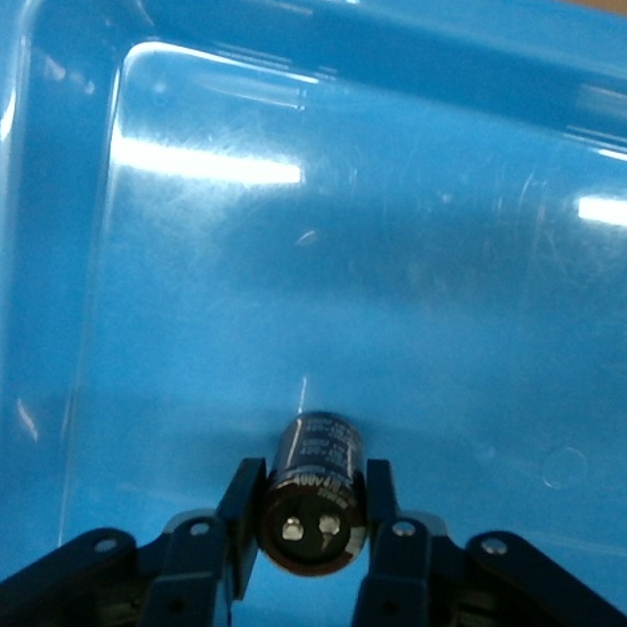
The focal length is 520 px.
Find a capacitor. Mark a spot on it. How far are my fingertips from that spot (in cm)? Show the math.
Where the fingertips would meet: pixel (313, 508), depth ≈ 16.4 cm
Capacitor: pixel (312, 490), depth ≈ 13.5 cm
Ahead = object depth − fingertip depth = 13.5 − 16.4 = -2.9 cm
Right of the fingertips ≈ 0.1 cm
Down from the fingertips ≈ -1.6 cm
Straight-line distance = √(ahead² + right² + down²) = √((-2.9)² + 0.1² + (-1.6)²) = 3.3 cm
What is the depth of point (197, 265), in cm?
16.8
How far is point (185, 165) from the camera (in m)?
0.16
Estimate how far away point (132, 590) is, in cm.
10.5
